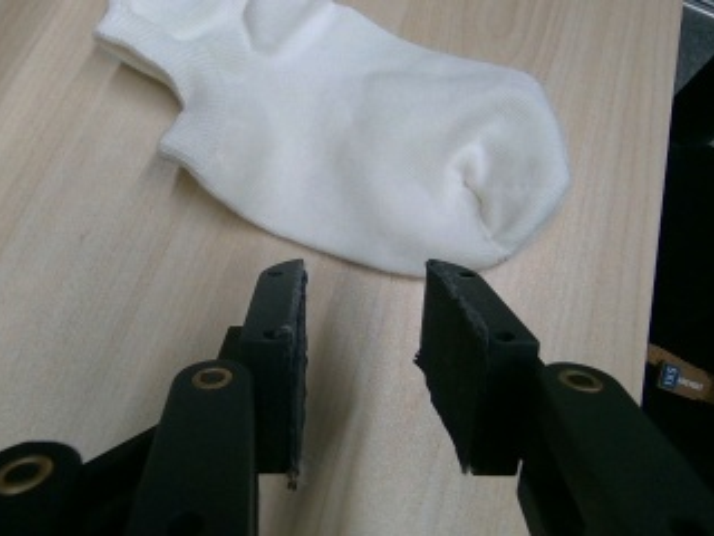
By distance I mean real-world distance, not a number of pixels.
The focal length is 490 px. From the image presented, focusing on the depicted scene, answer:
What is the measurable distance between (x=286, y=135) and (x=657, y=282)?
0.740ft

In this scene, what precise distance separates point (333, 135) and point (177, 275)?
65 millimetres

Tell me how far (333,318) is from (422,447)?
43mm

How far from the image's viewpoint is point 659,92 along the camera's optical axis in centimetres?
18.8

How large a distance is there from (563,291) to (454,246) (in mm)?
38

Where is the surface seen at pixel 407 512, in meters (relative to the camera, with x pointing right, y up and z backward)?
(0.013, -0.065, -0.129)

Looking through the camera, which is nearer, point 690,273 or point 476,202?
point 476,202

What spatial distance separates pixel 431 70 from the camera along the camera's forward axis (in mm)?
167

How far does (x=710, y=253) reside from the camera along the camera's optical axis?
10.94 inches

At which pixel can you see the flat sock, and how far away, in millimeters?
(353,123), 156 millimeters

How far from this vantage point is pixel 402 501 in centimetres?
13.0

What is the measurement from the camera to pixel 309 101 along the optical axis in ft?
0.508

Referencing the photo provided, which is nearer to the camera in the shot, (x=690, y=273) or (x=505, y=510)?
(x=505, y=510)

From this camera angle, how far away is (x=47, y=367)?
0.391 ft

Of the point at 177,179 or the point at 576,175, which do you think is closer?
the point at 177,179

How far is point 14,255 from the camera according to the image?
0.124m

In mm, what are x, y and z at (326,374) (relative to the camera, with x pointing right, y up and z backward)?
(-9, -29, -134)

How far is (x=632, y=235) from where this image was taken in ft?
0.551
